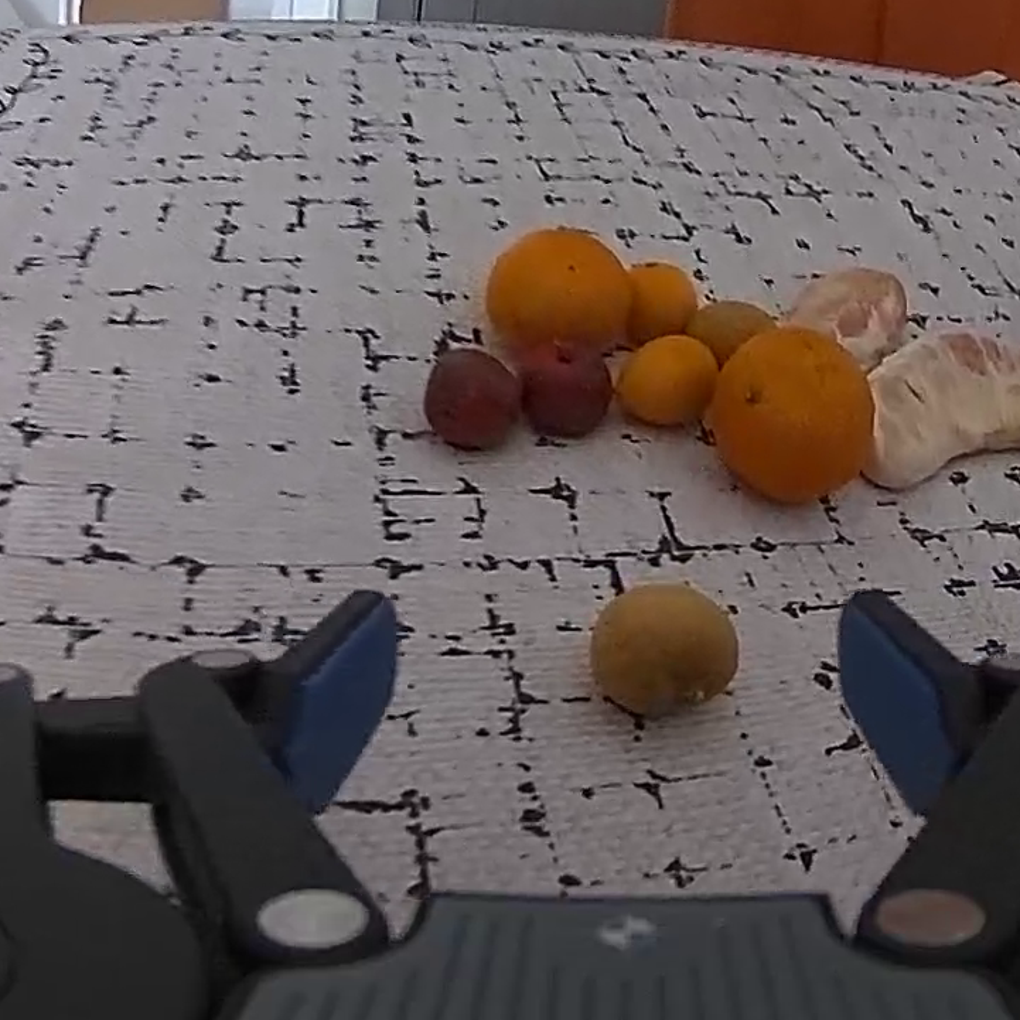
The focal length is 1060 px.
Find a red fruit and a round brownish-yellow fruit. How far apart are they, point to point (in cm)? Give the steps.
Red fruit: pixel (473, 396), depth ~ 25.1 cm
Round brownish-yellow fruit: pixel (661, 645), depth ~ 19.3 cm
Offset in the image plane ~ 6.2 cm
Depth offset = 25.1 - 19.3 = 5.8 cm
Total distance = sqrt(offset in the image plane**2 + depth offset**2) = sqrt(6.2**2 + 5.8**2) = 8.5 cm
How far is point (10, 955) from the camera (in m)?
0.049
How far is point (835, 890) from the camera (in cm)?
17.0
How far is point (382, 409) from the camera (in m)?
0.264
